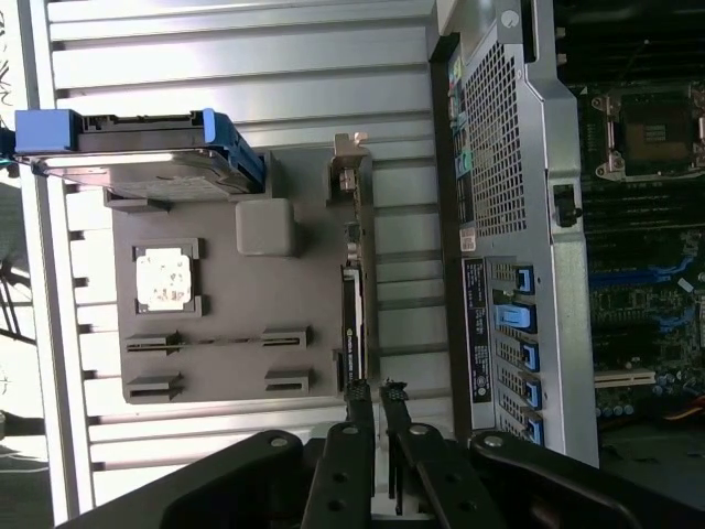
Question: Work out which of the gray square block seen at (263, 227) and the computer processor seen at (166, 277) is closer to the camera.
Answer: the gray square block

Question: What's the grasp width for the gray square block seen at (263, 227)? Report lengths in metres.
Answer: roughly 0.030 m

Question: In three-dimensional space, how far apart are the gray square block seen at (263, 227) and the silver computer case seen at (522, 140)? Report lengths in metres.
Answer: roughly 0.141 m

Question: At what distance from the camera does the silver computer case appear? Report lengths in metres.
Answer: roughly 0.223 m

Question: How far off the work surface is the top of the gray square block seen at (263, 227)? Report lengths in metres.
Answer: roughly 0.147 m

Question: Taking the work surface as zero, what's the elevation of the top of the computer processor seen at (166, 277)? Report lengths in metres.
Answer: roughly 0.023 m

